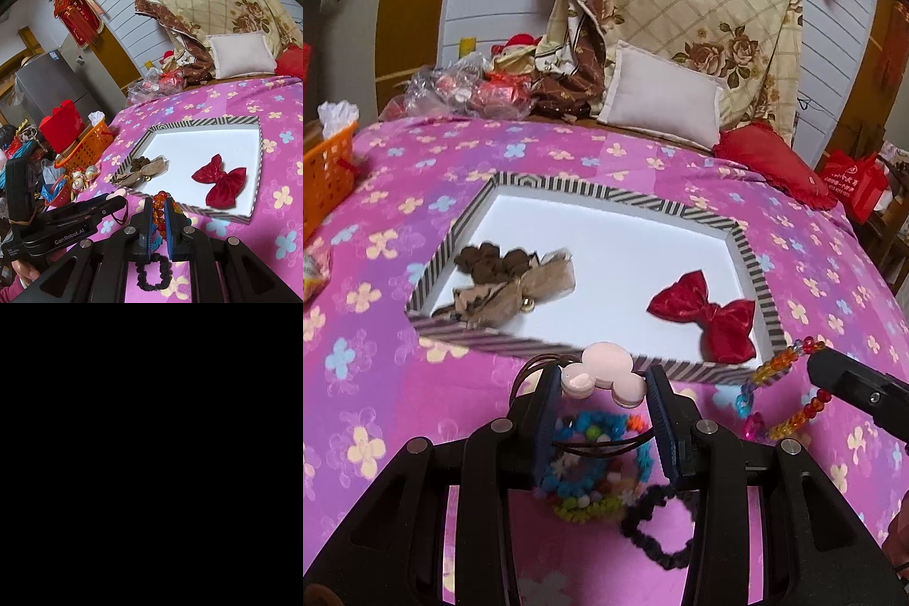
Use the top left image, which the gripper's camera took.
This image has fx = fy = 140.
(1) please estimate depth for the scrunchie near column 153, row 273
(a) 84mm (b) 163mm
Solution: b
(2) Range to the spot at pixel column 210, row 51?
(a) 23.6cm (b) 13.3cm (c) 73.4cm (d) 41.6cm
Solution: c
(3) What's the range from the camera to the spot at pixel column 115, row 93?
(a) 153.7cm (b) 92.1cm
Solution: a
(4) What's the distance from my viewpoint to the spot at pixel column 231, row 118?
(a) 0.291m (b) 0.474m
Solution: a
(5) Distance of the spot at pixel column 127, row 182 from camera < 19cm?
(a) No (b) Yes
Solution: a
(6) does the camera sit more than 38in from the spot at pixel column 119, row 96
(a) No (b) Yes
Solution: b
